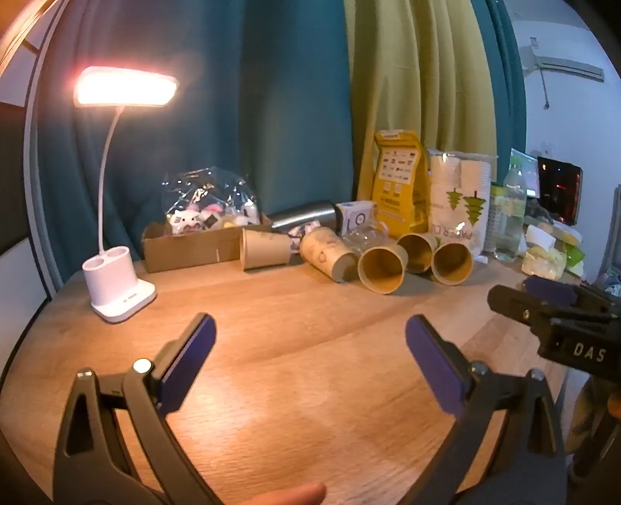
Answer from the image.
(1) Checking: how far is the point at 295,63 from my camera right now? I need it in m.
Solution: Roughly 0.409 m
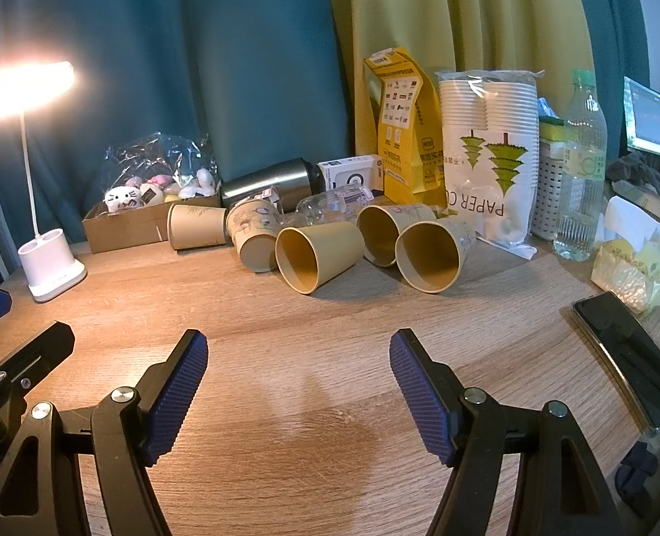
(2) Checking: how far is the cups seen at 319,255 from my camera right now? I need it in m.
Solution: Roughly 0.299 m
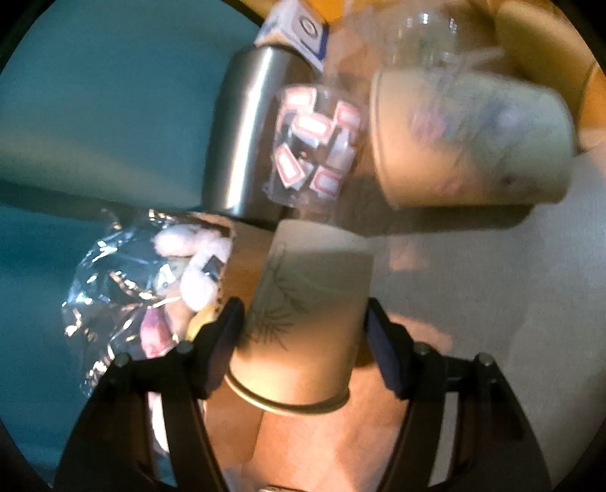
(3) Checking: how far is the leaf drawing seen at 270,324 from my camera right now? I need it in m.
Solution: Roughly 0.093 m
